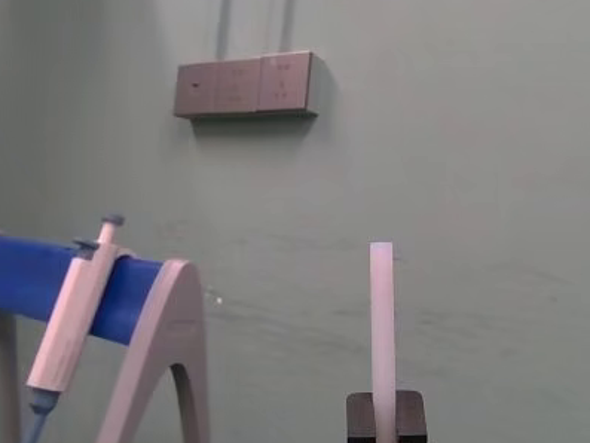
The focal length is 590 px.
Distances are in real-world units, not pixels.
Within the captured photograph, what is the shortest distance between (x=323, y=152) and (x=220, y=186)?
195mm

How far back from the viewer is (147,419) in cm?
98.7

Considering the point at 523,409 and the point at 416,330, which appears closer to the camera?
the point at 523,409

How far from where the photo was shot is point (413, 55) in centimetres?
77.5

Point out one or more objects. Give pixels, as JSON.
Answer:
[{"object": "rod", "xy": [384, 339]}]

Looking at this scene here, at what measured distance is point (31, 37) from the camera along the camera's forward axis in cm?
129.1

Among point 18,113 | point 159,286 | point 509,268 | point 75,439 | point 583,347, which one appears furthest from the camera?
point 18,113

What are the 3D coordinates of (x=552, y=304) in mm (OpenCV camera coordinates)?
(295, 95, 650)

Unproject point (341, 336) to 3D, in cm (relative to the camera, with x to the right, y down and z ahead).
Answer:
(6.4, 15.6, 80.2)

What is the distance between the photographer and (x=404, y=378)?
0.74 meters

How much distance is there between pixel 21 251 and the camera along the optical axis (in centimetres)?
59.2

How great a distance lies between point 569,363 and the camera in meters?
0.64

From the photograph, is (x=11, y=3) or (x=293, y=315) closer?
(x=293, y=315)

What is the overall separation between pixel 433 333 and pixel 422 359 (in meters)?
0.04

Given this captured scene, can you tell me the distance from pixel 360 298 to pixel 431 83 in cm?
30.2

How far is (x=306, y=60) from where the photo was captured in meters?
0.83

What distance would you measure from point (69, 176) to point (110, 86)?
0.19 meters

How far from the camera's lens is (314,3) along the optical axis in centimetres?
87.6
